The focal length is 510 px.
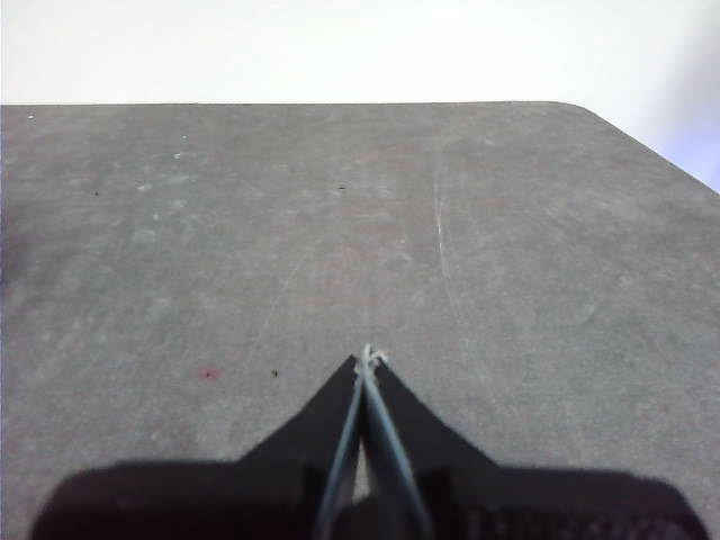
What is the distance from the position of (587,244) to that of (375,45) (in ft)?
1.401

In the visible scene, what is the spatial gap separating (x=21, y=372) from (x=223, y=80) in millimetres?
521

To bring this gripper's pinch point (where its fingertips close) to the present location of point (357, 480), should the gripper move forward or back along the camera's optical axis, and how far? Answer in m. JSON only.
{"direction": "forward", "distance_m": 0.103}

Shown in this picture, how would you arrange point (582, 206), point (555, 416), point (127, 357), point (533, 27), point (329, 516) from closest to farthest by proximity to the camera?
point (329, 516)
point (555, 416)
point (127, 357)
point (582, 206)
point (533, 27)

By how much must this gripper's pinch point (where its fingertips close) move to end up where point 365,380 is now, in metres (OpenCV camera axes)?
(-0.001, -0.001, -0.022)

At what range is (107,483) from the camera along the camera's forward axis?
54mm

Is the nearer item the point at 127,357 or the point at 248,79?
the point at 127,357

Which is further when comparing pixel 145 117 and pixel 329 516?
pixel 145 117

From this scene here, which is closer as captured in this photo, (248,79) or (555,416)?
(555,416)

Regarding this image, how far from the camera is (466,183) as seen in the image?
0.521 metres

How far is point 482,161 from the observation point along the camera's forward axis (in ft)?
1.879

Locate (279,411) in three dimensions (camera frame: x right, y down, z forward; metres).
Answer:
(-0.047, 0.076, 0.270)

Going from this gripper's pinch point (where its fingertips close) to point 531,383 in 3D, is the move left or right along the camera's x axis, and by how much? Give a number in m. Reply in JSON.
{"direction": "right", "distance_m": 0.094}

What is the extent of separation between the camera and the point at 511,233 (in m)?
0.438

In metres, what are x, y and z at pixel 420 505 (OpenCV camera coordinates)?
(0.007, 0.033, 0.071)

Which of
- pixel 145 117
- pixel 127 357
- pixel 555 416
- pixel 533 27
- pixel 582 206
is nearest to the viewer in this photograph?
pixel 555 416

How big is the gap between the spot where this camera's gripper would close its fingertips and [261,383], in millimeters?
168

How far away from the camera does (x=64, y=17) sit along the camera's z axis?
0.632 meters

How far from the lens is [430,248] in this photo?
413 millimetres

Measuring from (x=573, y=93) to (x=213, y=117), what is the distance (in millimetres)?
522

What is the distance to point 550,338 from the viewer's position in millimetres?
326

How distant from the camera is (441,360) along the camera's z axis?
1.003ft

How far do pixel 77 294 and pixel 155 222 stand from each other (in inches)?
4.14

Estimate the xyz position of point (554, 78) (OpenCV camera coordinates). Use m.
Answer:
(0.271, -0.279, 0.746)

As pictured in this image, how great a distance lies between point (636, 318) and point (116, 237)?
0.393m

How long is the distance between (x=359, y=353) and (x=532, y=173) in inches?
13.30

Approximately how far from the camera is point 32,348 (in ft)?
0.988
